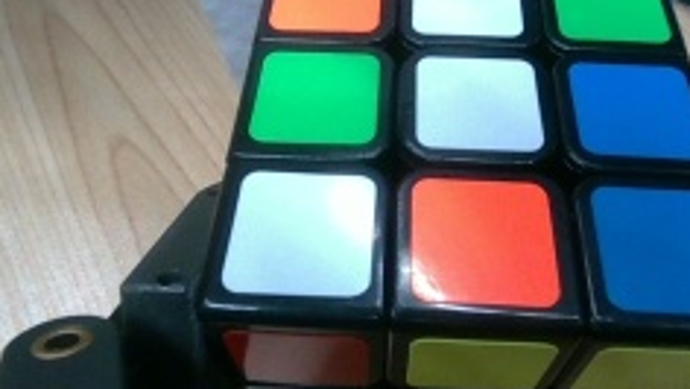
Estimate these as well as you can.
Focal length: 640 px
Tell me if the spot at (173, 162) is farther away than the spot at (185, 317). Answer in JSON. -> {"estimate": true}
Depth reading at the spot at (317, 80) (mm)? Answer in JSON. -> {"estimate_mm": 70}
Given 200 millimetres, is the spot at (466, 71) nearer the camera than that? Answer in JSON. -> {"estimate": true}
